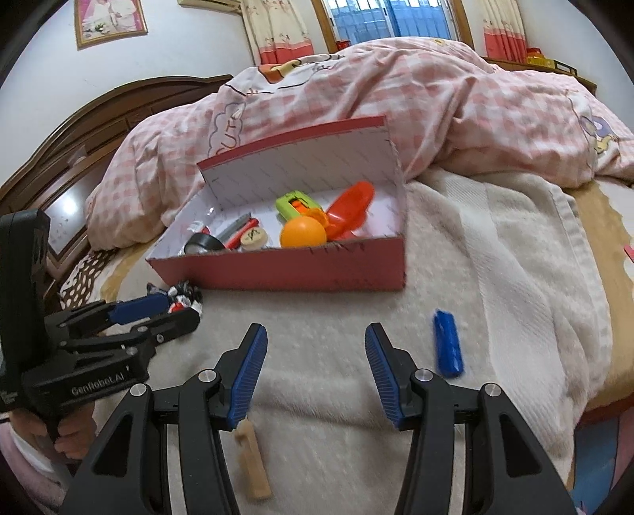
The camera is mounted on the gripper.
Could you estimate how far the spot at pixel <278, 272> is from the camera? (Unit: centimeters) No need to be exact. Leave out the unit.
19
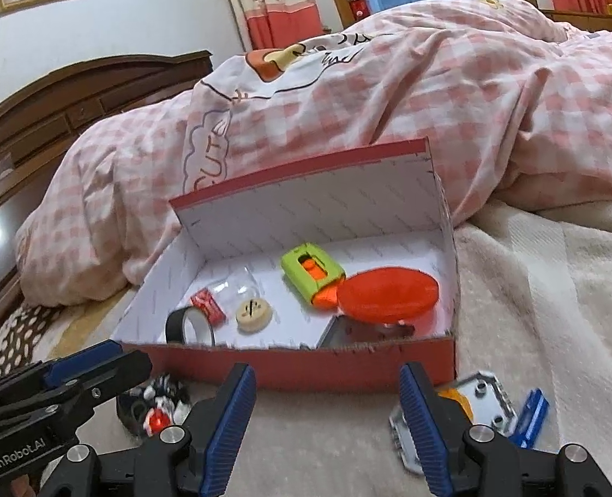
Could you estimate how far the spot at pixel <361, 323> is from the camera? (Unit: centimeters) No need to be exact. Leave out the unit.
23
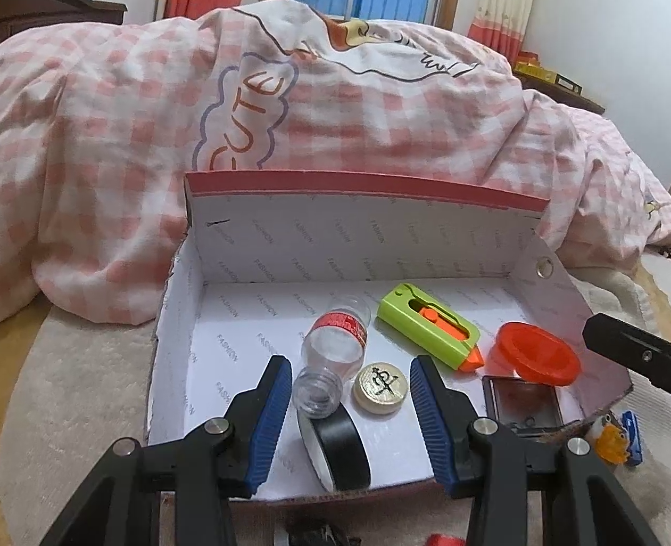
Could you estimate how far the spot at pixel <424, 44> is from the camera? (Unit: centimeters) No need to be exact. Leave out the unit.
44
